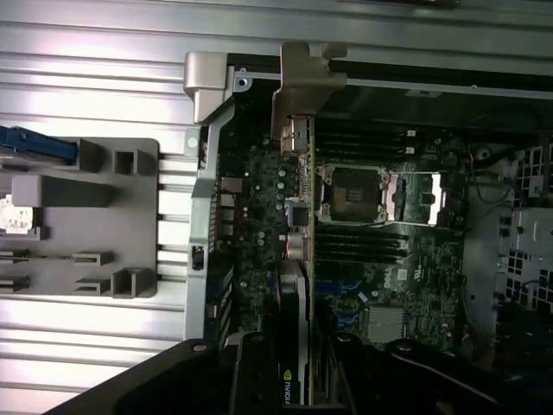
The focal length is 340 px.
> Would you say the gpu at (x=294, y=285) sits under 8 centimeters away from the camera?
No
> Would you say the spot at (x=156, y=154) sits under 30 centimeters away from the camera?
No
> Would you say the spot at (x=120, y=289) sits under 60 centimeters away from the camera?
Yes
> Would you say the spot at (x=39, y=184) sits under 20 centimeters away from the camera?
No
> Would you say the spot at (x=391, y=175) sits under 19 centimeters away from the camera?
No
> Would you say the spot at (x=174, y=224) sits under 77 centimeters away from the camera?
Yes
